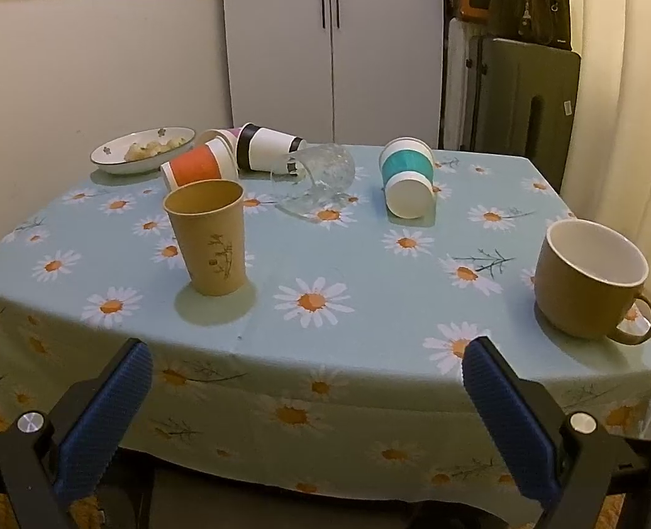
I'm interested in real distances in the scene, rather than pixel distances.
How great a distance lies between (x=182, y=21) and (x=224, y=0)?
37.6cm

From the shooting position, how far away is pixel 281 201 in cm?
49.8

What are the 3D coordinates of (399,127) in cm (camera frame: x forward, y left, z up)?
(173.6, -35.9, 64.6)

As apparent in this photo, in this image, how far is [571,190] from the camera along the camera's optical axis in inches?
46.71

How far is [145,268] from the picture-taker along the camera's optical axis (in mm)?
375

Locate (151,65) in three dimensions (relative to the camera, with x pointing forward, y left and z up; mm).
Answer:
(1126, 609, 695)

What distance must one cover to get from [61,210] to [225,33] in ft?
5.09

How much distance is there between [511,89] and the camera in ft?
3.55

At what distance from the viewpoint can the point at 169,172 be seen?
470mm

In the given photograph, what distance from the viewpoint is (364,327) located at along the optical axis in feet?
1.01

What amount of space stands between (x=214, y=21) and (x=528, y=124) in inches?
56.80

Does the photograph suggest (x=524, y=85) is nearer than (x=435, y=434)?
No

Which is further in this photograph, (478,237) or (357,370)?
(478,237)

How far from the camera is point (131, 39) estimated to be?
980 millimetres

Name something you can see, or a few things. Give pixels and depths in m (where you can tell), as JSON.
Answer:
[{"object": "brown mug", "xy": [590, 278], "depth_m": 0.235}, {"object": "clear glass cup", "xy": [319, 178]}]

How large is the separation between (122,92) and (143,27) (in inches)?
10.20

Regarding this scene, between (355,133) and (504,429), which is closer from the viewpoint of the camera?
(504,429)

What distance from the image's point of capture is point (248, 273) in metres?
0.37
